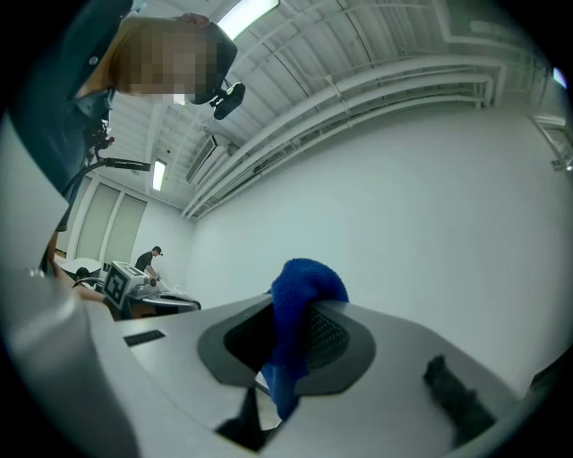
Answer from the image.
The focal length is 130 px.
Question: What distance is the surface at (256,258) from the camera at? Tell me briefly.
Answer: Maybe 1.39 metres.

Question: Give an estimate of the distance between the surface at (288,145) and the surface at (246,181). Tell me briefly.
Answer: Roughly 0.86 metres in a straight line.

Question: Pick the farther one: the surface at (230,326) or the surface at (198,137). Answer in a sentence.
Answer: I think the surface at (198,137).

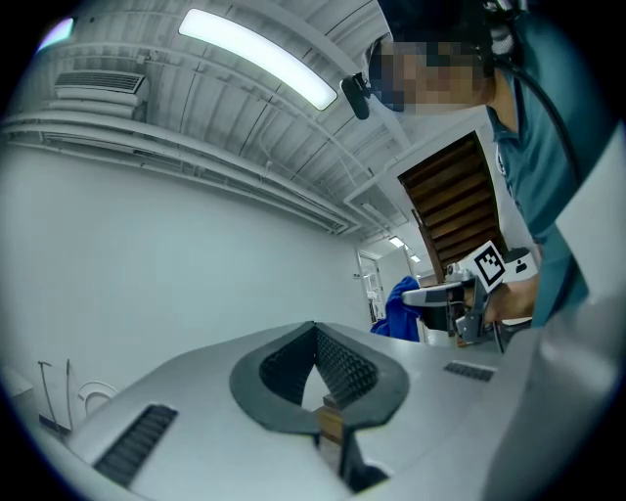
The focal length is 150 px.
Question: What distance is the surface at (348,122) from the camera at? Tell me briefly.
Answer: Maybe 1.19 metres.

Question: Give an estimate of the distance between the surface at (222,272) and the surface at (377,177). Tell me briefly.
Answer: Roughly 1.89 metres in a straight line.

Question: Pick the farther one: the surface at (209,140) or the surface at (377,177). Answer in a sentence.
Answer: I think the surface at (377,177).

